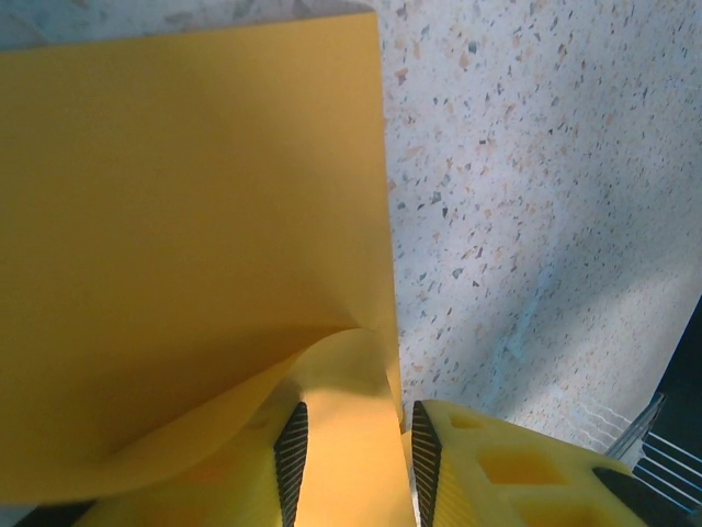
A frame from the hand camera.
Prompt: Find the real distance, not the image one, between the sheet at pixel 187,220 and pixel 298,385.
Response: 4.1 centimeters.

Prompt: Estimate how far from the lens the sheet at pixel 187,220 is.
Response: 6.2 centimeters.

Prompt: how far apart pixel 174,317 and pixel 505,90
Response: 8.8 centimeters.

Prompt: Pixel 280,396 is how far from the camera?
Response: 8.1 centimeters.

